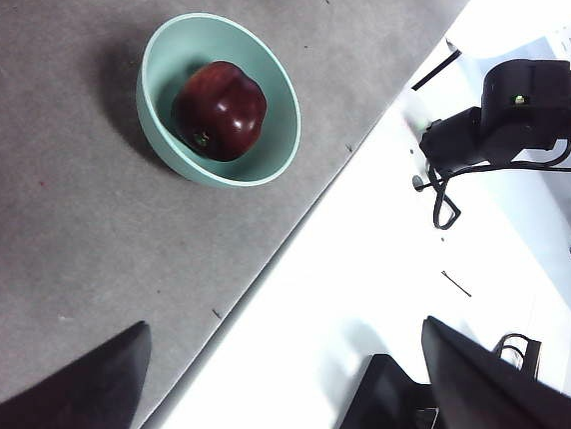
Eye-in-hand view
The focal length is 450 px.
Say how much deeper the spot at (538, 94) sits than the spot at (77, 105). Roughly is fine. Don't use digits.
ninety-five millimetres
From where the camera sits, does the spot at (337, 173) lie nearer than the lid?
lid not visible
